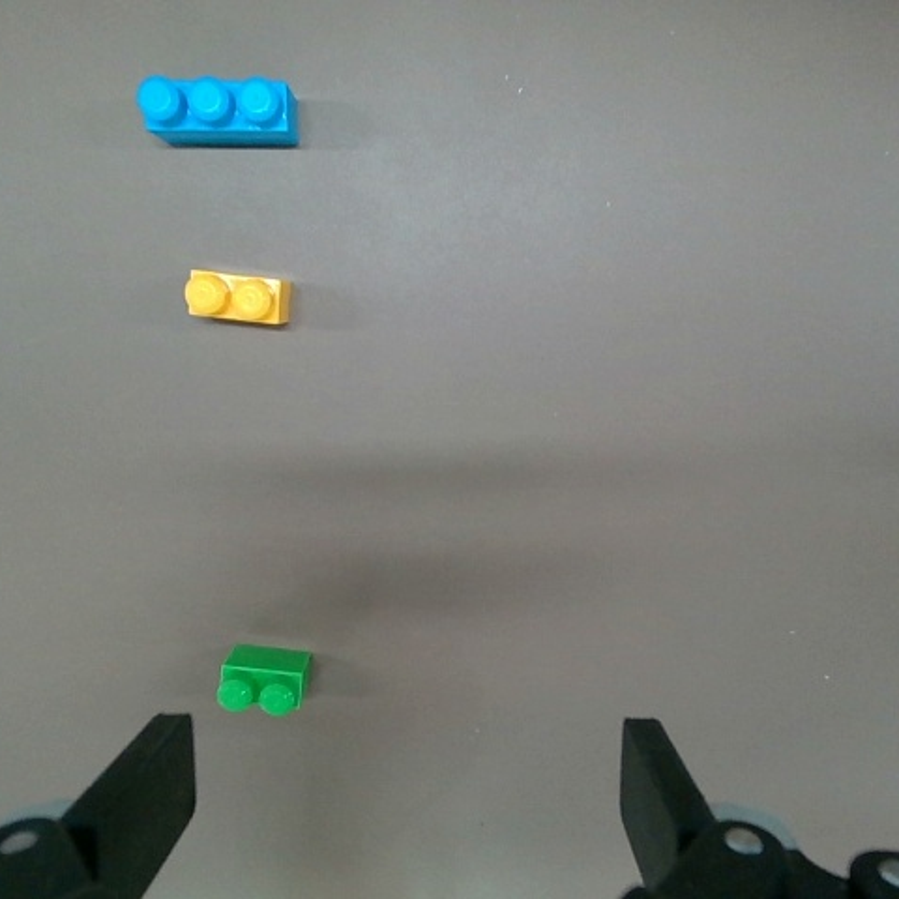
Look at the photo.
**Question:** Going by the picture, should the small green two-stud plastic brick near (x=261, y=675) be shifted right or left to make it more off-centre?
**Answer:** left

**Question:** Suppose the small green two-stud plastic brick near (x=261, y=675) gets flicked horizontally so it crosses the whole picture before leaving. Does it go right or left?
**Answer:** right

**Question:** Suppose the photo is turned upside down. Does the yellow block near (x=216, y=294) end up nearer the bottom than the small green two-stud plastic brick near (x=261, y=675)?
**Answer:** yes

